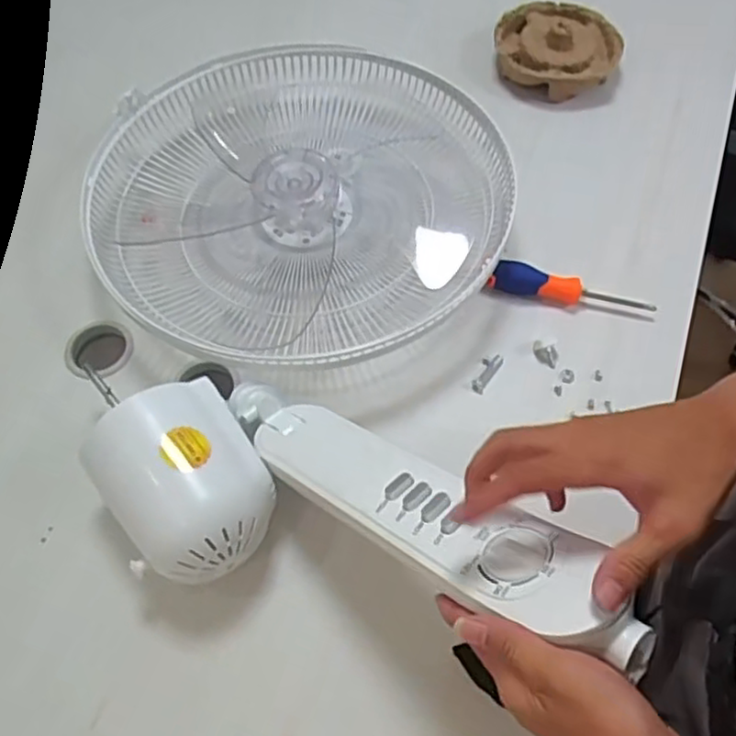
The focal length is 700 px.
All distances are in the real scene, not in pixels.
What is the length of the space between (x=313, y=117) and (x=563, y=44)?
0.331 m

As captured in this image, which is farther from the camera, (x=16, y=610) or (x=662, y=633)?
(x=16, y=610)

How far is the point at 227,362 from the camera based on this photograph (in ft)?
2.071

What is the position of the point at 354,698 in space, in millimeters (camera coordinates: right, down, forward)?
(-10, 259, 546)

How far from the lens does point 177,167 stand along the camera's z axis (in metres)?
0.795

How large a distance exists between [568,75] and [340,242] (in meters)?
0.383

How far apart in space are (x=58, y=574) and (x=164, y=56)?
1696 mm

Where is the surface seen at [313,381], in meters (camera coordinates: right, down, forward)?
(-0.054, 0.013, 0.694)

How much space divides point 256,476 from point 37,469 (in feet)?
0.761

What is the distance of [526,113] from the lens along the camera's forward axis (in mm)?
856

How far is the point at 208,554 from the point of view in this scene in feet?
1.730

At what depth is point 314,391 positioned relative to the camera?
69.2 centimetres

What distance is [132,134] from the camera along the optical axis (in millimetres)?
768

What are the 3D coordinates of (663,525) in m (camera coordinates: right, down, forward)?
(0.158, 0.084, 0.373)

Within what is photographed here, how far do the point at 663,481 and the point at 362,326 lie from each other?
38.7 centimetres

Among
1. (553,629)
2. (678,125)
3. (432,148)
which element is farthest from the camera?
(678,125)

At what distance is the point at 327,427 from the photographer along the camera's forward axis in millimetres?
591

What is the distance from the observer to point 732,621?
407 millimetres

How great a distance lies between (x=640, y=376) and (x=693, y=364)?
0.904 meters

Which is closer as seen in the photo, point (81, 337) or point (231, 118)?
point (81, 337)

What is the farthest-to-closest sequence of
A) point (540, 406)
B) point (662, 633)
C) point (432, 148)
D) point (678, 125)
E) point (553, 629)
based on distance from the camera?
point (678, 125) > point (432, 148) > point (540, 406) > point (662, 633) > point (553, 629)

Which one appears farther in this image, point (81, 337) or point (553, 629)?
point (81, 337)

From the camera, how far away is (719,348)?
1.485 m
